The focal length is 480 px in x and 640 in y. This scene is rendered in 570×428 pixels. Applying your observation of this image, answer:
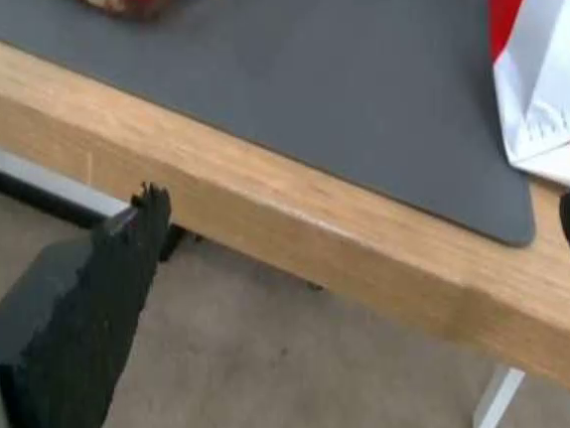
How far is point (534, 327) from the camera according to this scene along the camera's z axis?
0.568ft

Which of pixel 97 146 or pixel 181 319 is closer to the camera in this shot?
pixel 97 146

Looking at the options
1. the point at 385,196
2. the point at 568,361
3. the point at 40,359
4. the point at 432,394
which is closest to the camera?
the point at 40,359

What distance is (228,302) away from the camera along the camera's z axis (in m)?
1.140

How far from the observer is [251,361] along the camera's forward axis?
1.042 metres

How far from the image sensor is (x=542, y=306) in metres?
0.175

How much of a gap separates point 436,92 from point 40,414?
24.5 cm

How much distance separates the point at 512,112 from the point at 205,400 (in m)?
0.843

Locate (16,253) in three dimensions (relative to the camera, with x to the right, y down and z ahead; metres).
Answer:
(-0.620, 0.068, 1.178)

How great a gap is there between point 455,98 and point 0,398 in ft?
0.824

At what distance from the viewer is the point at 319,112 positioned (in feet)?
0.789

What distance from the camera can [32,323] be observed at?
0.278 feet

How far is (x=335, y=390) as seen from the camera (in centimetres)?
102.9

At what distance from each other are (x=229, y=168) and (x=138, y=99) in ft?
0.177

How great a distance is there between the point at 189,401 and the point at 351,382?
34.0cm

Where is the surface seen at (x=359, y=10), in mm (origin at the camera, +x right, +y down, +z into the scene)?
(54, -109, 338)

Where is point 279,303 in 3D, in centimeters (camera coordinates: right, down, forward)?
(-1.0, 15.9, 116.3)

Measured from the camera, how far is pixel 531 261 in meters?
0.189

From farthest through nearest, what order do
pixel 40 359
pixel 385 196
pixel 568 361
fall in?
1. pixel 385 196
2. pixel 568 361
3. pixel 40 359

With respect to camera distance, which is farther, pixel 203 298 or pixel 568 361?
pixel 203 298

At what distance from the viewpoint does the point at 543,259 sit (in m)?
0.191

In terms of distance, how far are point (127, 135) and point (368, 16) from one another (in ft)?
0.635

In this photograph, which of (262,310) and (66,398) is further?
(262,310)
